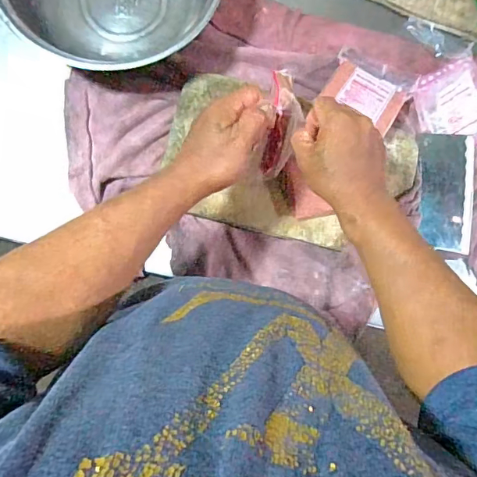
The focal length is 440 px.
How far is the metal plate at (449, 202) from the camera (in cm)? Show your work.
Opposite edges: (446, 134), (446, 253)
Real size ≈ 17.2 cm
Size in the image = 253 - 134 = 119 px
Distance = focal length * real size / size in the image = 440 * 17.2 / 119 = 63.6 cm
